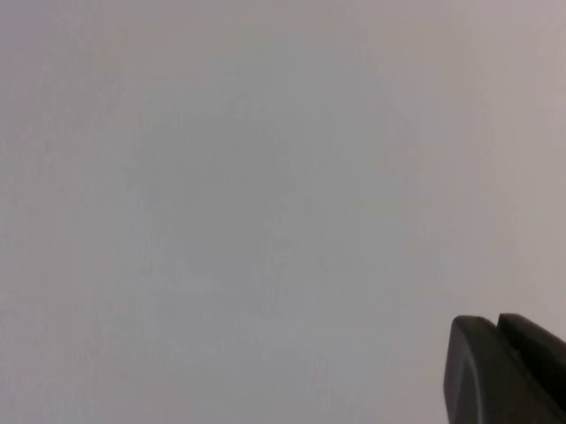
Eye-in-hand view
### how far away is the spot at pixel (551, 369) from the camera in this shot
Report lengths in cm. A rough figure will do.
Its depth is about 9 cm.

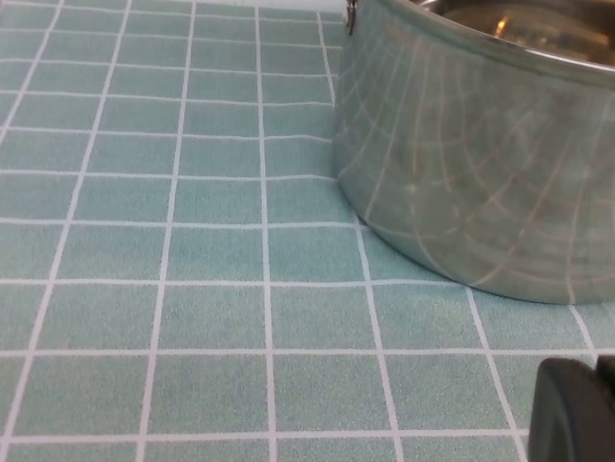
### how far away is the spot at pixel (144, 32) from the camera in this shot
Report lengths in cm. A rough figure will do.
Its depth is about 54 cm.

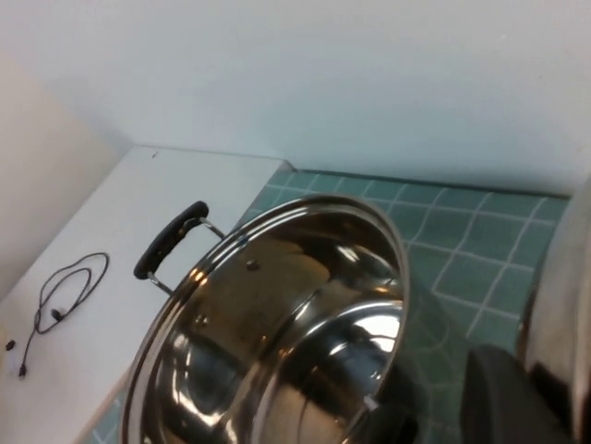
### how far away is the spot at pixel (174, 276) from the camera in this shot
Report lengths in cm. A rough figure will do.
Its depth is about 75 cm.

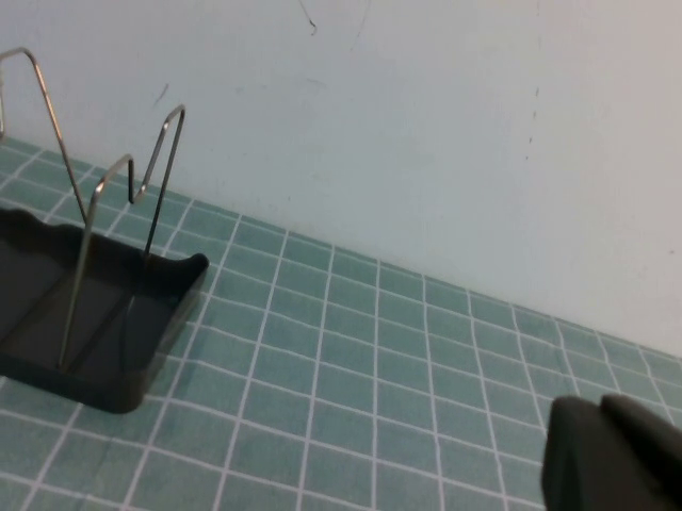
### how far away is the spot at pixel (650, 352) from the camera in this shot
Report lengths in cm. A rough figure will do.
Its depth is about 68 cm.

